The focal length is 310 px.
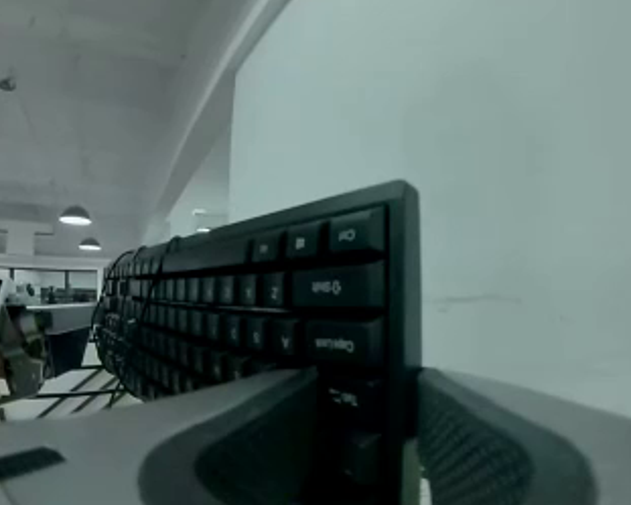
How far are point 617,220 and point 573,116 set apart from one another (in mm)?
142

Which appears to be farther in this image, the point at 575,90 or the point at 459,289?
the point at 459,289

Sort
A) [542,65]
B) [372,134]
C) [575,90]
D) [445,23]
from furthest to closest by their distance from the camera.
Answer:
[372,134] → [445,23] → [542,65] → [575,90]

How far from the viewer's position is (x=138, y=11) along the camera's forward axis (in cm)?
236.7

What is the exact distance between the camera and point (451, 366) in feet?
1.405

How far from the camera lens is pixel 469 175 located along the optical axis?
0.406 metres

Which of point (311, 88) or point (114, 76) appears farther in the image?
point (114, 76)

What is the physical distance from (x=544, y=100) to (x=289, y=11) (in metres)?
1.058

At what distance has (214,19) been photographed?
6.342 ft

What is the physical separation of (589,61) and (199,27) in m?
3.236

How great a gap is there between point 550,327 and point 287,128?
33.22 inches

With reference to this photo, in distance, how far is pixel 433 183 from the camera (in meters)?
0.463

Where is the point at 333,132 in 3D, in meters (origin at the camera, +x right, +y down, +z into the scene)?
(0.039, -0.285, 0.694)

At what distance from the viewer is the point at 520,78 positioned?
1.068 ft

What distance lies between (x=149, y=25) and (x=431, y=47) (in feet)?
11.572

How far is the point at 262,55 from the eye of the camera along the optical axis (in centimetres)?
112.8

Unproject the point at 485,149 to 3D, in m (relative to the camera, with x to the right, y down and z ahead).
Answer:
(0.244, -0.148, 0.380)

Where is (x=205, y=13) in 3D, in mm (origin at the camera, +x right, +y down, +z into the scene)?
(-1082, -2124, 2277)

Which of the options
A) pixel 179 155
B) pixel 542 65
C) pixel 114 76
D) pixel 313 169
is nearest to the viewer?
pixel 542 65

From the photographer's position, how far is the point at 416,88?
0.483 meters

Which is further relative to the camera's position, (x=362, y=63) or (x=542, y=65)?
(x=362, y=63)

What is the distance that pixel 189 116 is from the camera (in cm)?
211.0

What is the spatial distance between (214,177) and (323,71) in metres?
4.652
